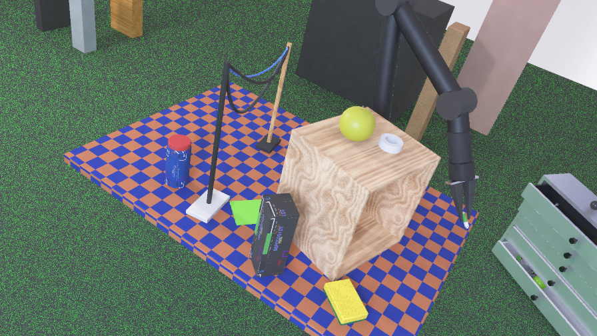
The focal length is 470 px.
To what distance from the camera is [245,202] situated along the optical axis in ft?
4.231

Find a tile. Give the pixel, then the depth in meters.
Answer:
(245,211), 1.261 meters

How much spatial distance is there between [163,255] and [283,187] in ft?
3.167

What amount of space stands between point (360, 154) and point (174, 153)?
0.479 metres

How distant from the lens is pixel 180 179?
4.120 feet

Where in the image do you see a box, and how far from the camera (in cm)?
(273, 234), 101.7 cm

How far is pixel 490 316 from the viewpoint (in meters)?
2.038

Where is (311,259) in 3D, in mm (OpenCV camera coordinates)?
(32, 229, 1171)

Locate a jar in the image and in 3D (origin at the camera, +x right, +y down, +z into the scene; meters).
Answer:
(178, 161), at (-0.312, -0.018, 1.215)

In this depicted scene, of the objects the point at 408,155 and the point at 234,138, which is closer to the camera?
the point at 408,155

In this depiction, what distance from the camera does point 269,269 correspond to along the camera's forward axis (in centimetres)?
109.1

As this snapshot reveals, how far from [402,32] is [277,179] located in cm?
54.3

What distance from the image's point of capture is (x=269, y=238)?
1021 mm

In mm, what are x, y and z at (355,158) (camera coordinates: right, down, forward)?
(127, -22, 1047)

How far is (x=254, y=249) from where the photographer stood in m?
1.101

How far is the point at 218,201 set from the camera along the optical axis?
4.103ft

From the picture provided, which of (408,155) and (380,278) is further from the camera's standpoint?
(380,278)

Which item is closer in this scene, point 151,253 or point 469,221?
point 469,221

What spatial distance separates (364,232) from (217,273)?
2.771 ft

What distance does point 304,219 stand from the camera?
114.6cm
